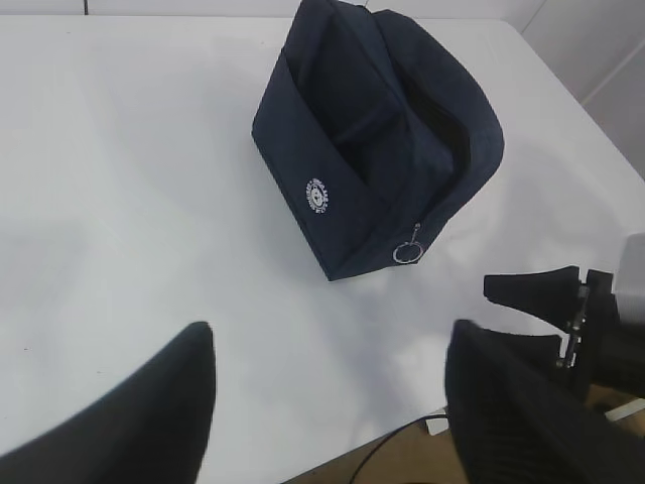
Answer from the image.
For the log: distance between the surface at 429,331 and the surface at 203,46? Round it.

approximately 17 inches

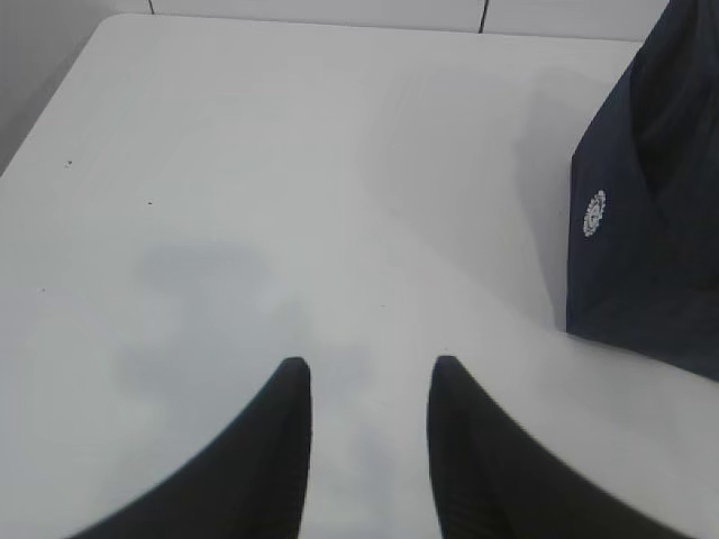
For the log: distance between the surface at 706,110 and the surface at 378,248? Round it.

approximately 10 inches

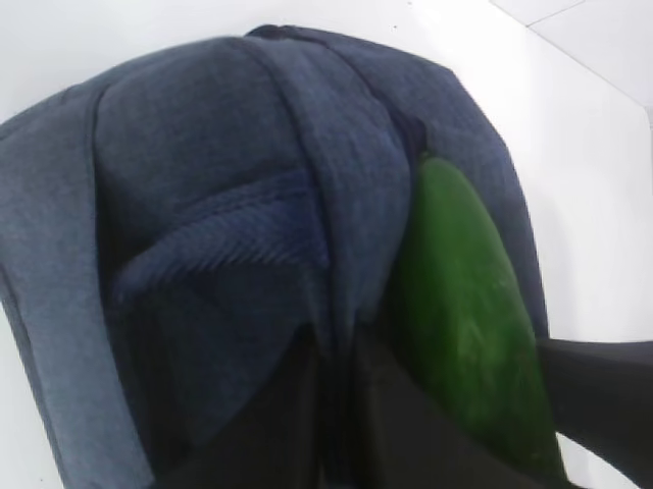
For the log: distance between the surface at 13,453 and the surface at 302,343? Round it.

approximately 8 inches

